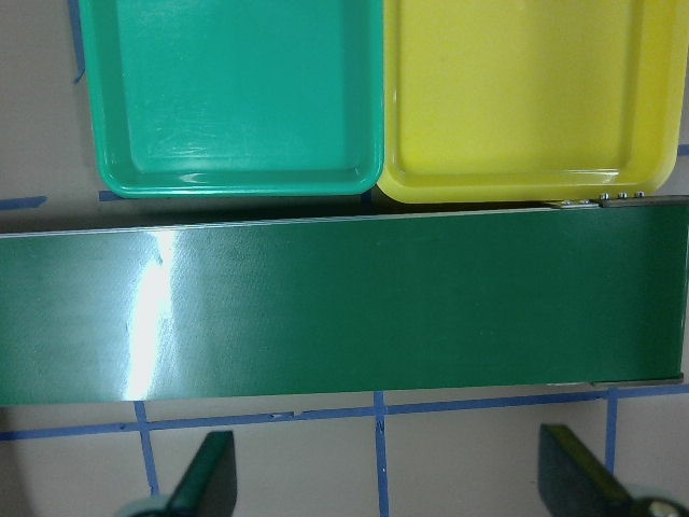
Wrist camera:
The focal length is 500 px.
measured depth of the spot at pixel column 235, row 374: 43.0 centimeters
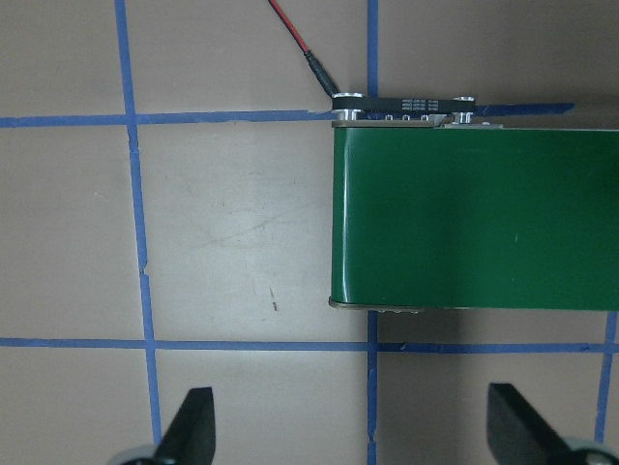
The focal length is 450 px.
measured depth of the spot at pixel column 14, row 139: 45.5 centimeters
